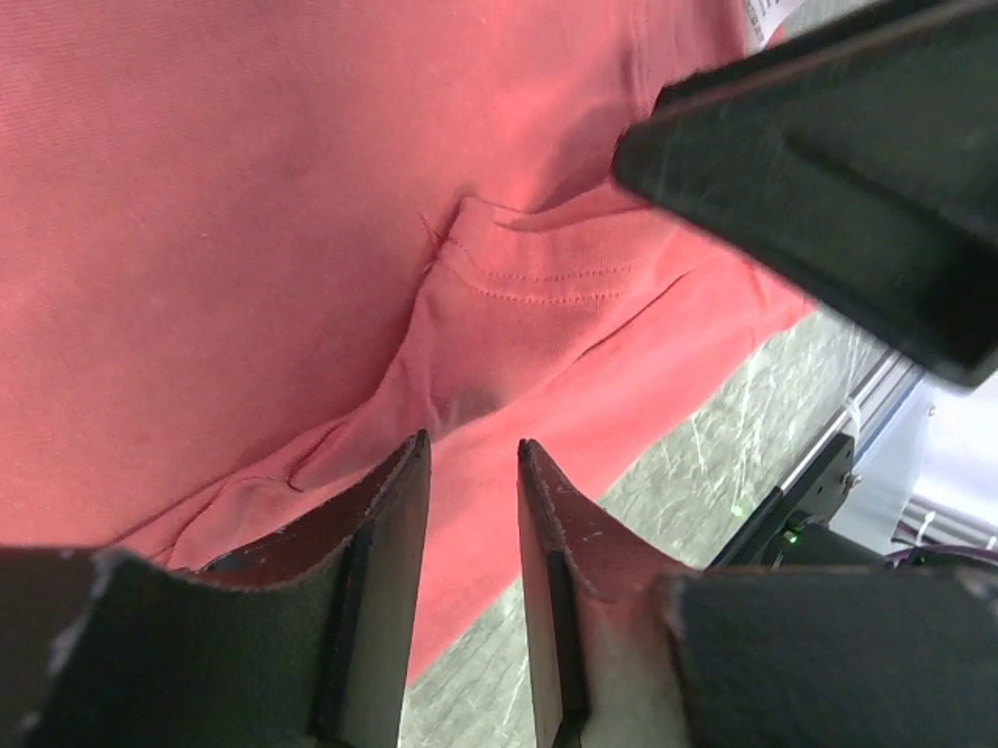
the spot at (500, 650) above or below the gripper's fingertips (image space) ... below
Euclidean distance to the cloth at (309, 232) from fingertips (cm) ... 6.5
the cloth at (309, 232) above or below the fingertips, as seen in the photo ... above
